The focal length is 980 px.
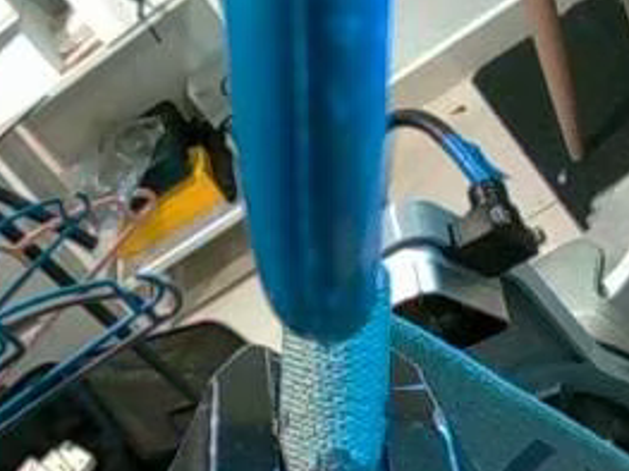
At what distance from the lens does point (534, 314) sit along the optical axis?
298 millimetres

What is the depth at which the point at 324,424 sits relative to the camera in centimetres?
7.7

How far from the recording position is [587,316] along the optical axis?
0.334 m

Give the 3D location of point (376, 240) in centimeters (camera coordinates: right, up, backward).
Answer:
(0.4, 0.0, -6.6)

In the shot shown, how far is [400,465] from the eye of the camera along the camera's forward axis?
0.263 ft

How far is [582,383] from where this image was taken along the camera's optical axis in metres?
0.305

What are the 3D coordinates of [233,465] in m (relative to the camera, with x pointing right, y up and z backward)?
(-0.007, -0.019, -0.079)

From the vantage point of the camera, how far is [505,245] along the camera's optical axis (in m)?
0.287

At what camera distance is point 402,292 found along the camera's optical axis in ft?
0.885

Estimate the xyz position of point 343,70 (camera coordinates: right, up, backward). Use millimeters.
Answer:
(2, 10, -57)

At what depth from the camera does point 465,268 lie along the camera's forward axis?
0.939 feet

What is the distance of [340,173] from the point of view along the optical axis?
0.061m
